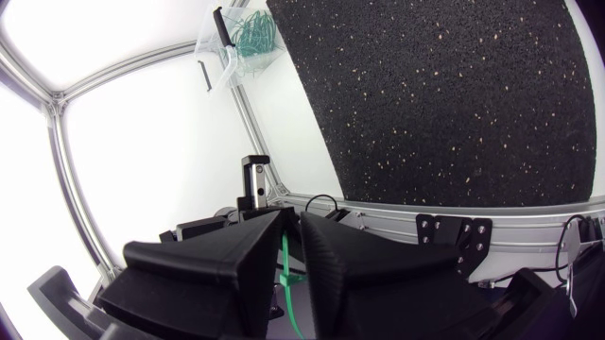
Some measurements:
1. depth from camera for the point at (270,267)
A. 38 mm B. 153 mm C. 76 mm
C
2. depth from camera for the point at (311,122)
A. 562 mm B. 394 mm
A
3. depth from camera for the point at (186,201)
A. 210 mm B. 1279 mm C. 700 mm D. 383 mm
C
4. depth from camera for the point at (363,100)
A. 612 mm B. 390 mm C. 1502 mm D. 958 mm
B
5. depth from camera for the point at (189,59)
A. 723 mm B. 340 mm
A
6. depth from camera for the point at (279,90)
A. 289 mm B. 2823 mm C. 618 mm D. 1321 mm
C
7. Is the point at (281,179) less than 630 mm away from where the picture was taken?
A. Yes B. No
B
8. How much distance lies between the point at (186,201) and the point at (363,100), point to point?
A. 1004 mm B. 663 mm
B
